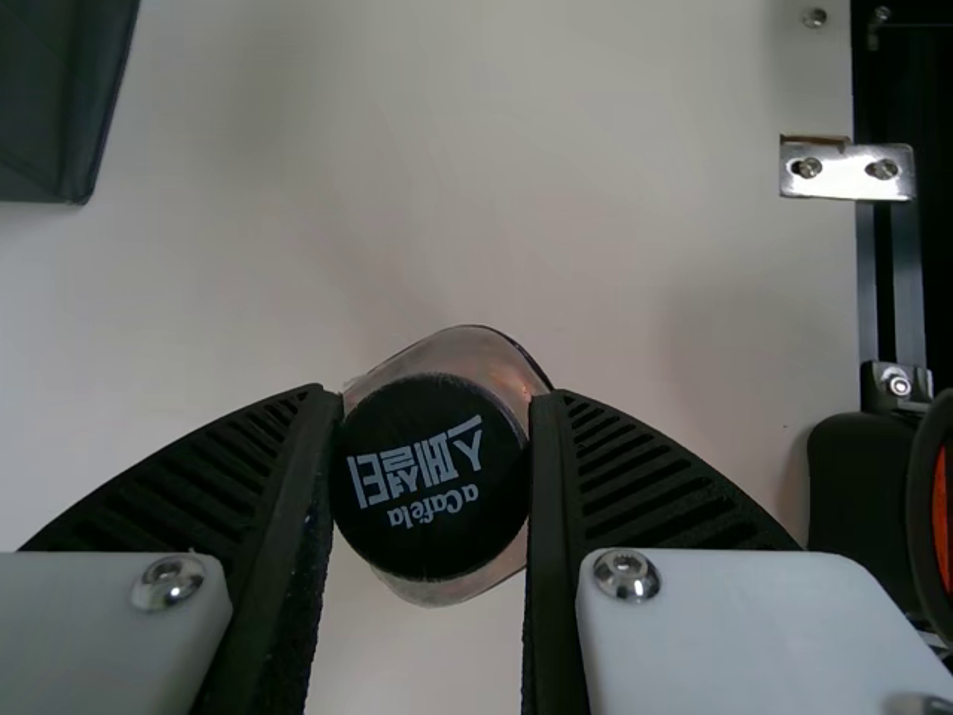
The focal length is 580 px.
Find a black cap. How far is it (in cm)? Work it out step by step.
Position in the image: (432, 469)
Opposite edges: (429, 374), (429, 578)
Size in pixels = 578 − 374 = 204 px
True size ≈ 3.8 cm
Distance from the camera = focal length × true size / size in pixels = 580 × 3.8 / 204 = 10.8 cm
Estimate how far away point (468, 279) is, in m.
0.332
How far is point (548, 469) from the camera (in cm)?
9.8
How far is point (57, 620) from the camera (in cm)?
6.2
